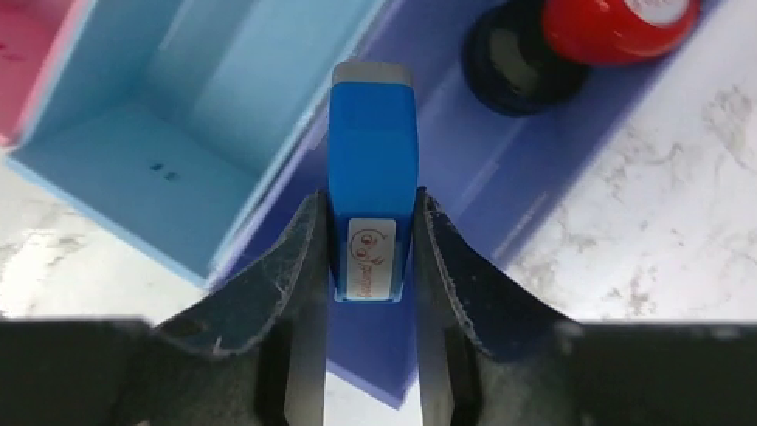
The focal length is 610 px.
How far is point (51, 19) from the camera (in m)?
0.25
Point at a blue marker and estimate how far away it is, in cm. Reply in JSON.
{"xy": [371, 107], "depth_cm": 12.2}
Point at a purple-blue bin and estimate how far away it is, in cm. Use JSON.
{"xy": [498, 171], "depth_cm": 24.3}
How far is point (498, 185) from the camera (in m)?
0.23
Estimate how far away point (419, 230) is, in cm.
11.7
